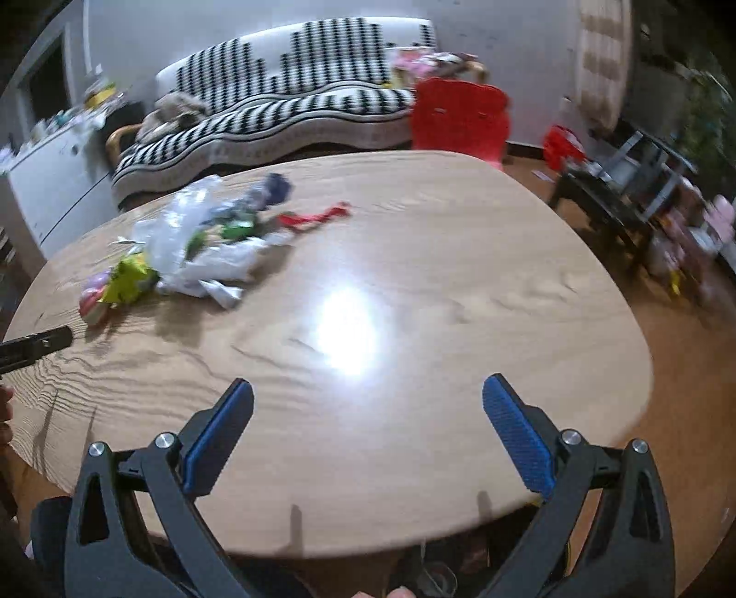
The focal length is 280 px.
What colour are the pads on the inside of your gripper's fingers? Blue
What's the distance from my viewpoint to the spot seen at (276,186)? 294 mm
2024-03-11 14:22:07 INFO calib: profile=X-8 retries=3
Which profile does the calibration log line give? X-8
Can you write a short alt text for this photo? A robot gripper faces a wooden table with crumpled plastic bags piled on its left side.
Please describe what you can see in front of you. I see a light wood table with a heap of crumpled plastic on it, a patterned sofa against the far wall, chairs around the room, and my two gripper fingers in the foreground.
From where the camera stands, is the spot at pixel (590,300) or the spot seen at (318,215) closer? The spot at pixel (590,300)
